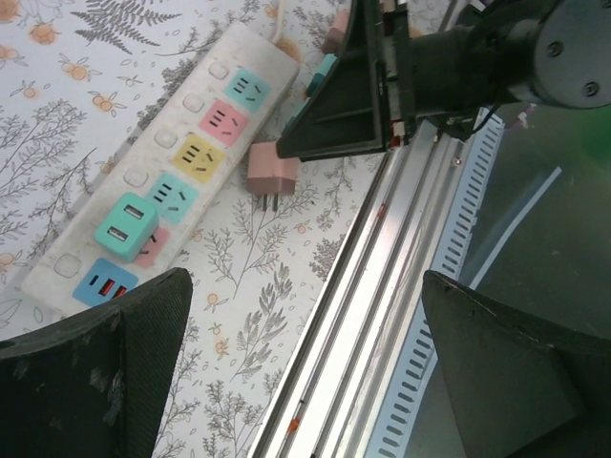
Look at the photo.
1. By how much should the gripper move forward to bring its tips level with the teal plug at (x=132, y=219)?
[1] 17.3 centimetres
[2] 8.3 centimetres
2
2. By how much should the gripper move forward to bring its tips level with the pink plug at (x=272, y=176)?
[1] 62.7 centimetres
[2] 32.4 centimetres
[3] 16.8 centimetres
3
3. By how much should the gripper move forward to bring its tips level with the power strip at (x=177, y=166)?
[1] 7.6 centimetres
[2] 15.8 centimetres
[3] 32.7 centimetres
2
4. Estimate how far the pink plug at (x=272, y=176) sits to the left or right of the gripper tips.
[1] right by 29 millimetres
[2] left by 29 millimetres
2
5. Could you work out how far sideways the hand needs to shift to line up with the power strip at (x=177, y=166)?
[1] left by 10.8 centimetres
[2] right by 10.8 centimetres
1
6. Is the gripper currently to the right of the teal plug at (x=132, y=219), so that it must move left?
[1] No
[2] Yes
2
